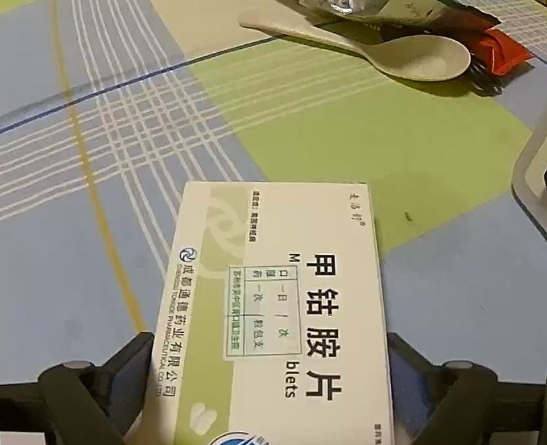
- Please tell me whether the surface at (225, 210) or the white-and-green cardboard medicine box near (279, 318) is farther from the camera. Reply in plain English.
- The farther one is the surface at (225, 210).
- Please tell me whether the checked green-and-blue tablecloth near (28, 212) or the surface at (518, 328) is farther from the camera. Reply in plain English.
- The farther one is the checked green-and-blue tablecloth near (28, 212).
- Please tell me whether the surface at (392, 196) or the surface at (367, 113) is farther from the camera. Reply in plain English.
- The farther one is the surface at (367, 113).
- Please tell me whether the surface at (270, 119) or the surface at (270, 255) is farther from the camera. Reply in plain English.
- The farther one is the surface at (270, 119).
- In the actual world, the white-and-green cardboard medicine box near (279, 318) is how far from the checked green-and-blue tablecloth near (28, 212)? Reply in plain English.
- They're about 13.9 centimeters apart.
